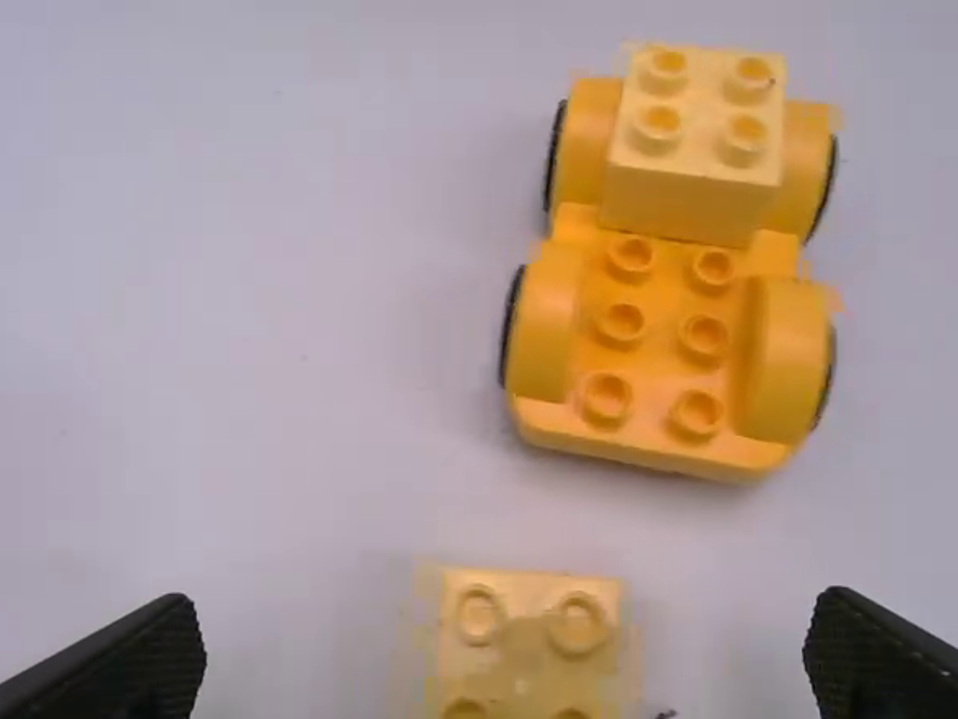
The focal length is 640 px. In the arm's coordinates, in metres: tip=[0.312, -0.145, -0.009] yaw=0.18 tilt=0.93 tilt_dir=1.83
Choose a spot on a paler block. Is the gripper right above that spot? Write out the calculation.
Paler block: at (692, 155)
Going straight down, the gripper lands at: (513, 634)
Error right in the picture ~ 0.037 m
Error up in the picture ~ 0.082 m
Picture right, in the arm's axes = (cos(yaw), sin(yaw)) = (cos(0.18), sin(0.18)) = (0.984, 0.179)
Picture up, in the arm's axes = (-sin(yaw), cos(yaw)) = (-0.179, 0.984)
Move = error right * picture right + error up * picture up = 0.037 * (0.984, 0.179) + 0.082 * (-0.179, 0.984) = (0.022, 0.087) m
Goal = tip + move = (0.312, -0.145) + (0.022, 0.087) = (0.334, -0.058) m
Distance to move = sqrt(0.022**2 + 0.087**2) = 0.090 m
Lined up (within 0.02 m)? 0.090 >= 0.02, so no
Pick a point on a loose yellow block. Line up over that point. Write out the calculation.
Loose yellow block: at (524, 671)
Going straight down, the gripper lands at: (513, 634)
Error right in the picture ~ 0.002 m
Error up in the picture ~ -0.005 m
Picture right, in the arm's axes = (cos(yaw), sin(yaw)) = (cos(0.18), sin(0.18)) = (0.984, 0.179)
Picture up, in the arm's axes = (-sin(yaw), cos(yaw)) = (-0.179, 0.984)
Move = error right * picture right + error up * picture up = 0.002 * (0.984, 0.179) + (-0.005) * (-0.179, 0.984) = (0.003, -0.005) m
Goal = tip + move = (0.312, -0.145) + (0.003, -0.005) = (0.315, -0.150) m
Distance to move = sqrt(0.003**2 + (-0.005)**2) = 0.006 m
Lined up before the move (within 0.02 m)? 0.006 < 0.02, so yes
